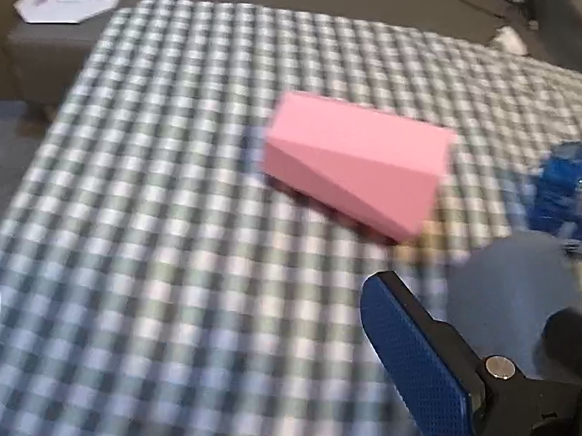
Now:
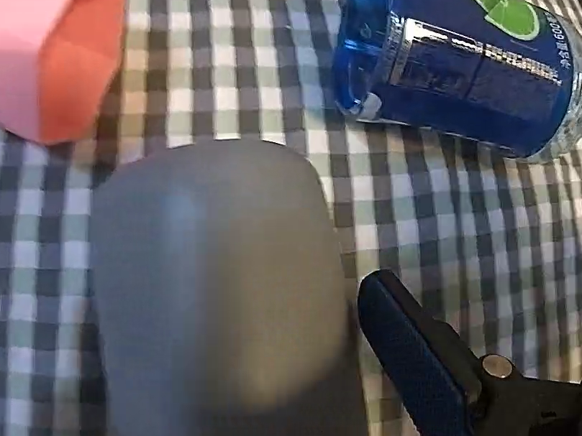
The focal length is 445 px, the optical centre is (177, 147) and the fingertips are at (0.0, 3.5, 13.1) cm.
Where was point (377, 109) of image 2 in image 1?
[572, 232]
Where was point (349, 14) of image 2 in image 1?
[544, 182]
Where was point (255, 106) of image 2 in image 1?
[497, 236]
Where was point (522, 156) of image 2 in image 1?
out of view
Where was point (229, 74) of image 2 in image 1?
[481, 216]
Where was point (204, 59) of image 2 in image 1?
[466, 205]
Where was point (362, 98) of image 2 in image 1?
[562, 227]
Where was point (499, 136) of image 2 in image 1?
out of view
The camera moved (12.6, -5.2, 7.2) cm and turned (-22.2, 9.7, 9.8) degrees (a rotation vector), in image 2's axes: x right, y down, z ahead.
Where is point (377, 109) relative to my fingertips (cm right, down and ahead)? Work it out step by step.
Same point in image 1: (572, 232)
Lens distortion: too large to triangulate
Depth ≈ 14.2 cm
Right of the camera ≈ 6.9 cm
Down from the camera ≈ -1.3 cm
Offset = (right, down, depth) − fingertips = (6.9, -1.3, 14.2) − (0.0, 3.5, 13.1) = (6.9, -4.8, 1.1) cm
Is that point where the fingertips would close? no
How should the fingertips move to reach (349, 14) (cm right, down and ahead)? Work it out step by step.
Same point in image 1: (544, 182)
Lens distortion: too large to triangulate
Depth ≈ 16.4 cm
Right of the camera ≈ 7.0 cm
Down from the camera ≈ -5.4 cm
Offset = (right, down, depth) − fingertips = (7.0, -5.4, 16.4) − (0.0, 3.5, 13.1) = (7.0, -8.9, 3.3) cm
Is that point where the fingertips would close? no
